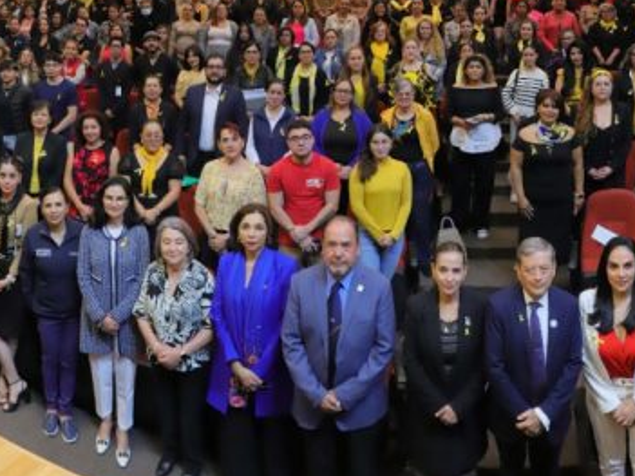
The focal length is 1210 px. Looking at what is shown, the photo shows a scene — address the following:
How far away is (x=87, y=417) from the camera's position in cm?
633

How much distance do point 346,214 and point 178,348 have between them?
1.32 m

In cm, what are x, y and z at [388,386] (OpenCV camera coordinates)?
(30, 63, 516)

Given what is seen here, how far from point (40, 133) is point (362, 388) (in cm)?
316

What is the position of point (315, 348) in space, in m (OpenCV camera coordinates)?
(0.00, 0.44, 4.90)

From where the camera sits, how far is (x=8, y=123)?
338 inches

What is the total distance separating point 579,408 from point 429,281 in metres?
1.66

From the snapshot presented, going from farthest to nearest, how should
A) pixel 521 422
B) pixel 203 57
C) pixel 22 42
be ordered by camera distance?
pixel 22 42, pixel 203 57, pixel 521 422

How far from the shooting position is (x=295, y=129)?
235 inches

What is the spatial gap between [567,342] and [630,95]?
350cm

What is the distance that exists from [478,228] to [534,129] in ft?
4.13

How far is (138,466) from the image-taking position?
581cm

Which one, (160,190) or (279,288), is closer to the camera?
(279,288)

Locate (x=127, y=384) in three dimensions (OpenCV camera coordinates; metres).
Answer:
(-0.86, 0.67, 5.80)

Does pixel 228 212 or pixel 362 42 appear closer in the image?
pixel 228 212

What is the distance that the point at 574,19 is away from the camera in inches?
388

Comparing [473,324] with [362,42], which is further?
[362,42]

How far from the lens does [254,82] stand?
26.5 ft

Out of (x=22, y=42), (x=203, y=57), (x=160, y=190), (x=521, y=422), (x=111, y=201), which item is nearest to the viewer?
(x=521, y=422)

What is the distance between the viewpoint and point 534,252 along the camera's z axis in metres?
4.52

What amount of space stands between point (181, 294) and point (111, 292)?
21.3 inches

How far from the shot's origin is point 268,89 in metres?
6.98

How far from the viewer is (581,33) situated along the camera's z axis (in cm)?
958
